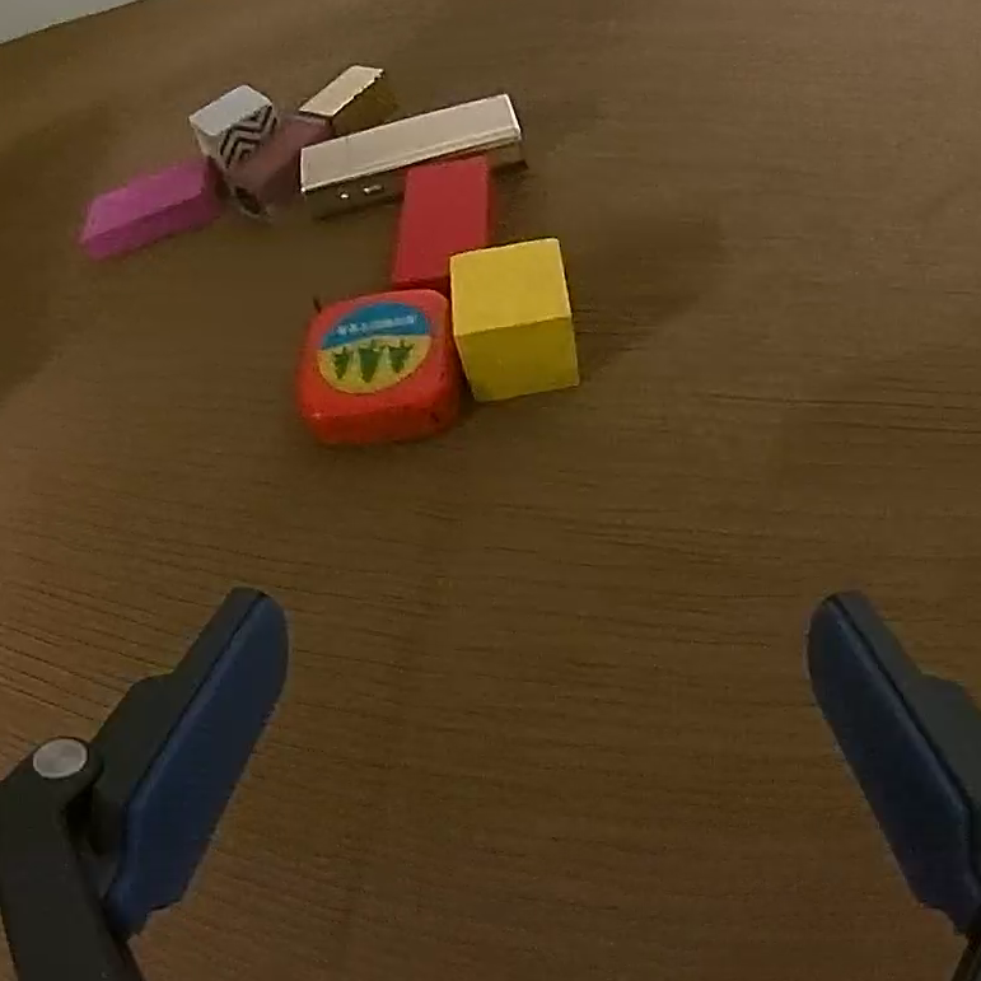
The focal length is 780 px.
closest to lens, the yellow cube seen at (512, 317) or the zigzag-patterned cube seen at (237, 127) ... The yellow cube.
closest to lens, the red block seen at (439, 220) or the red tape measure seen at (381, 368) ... The red tape measure.
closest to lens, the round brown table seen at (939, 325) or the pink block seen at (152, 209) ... The round brown table.
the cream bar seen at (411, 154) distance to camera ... 28.4 cm.
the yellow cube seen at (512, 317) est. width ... 3.2 cm.
